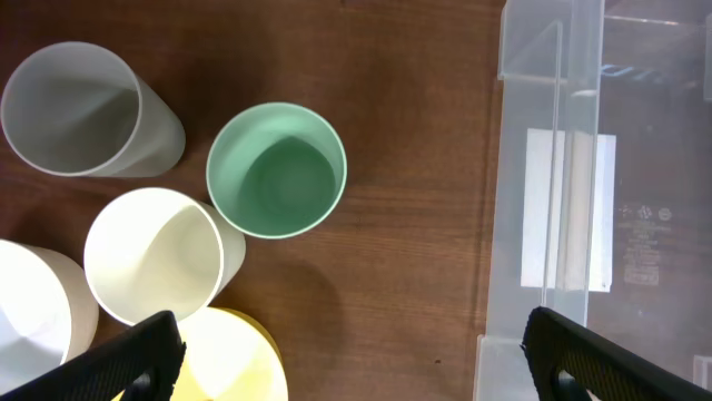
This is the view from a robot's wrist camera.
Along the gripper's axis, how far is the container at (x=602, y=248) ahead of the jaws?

About 6.7 inches, forward only.

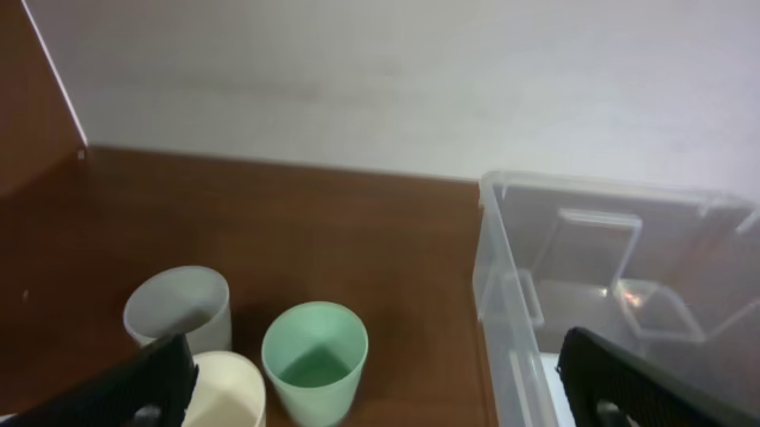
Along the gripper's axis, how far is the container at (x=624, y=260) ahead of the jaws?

About 11.9 inches, forward only.

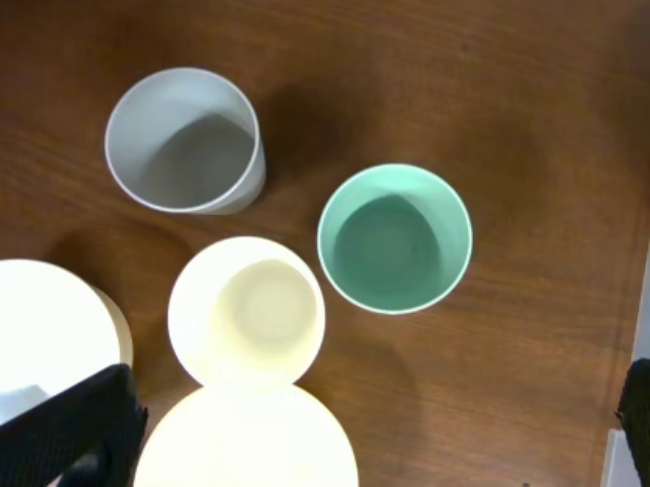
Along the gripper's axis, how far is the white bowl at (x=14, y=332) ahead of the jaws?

About 7.0 inches, forward only.

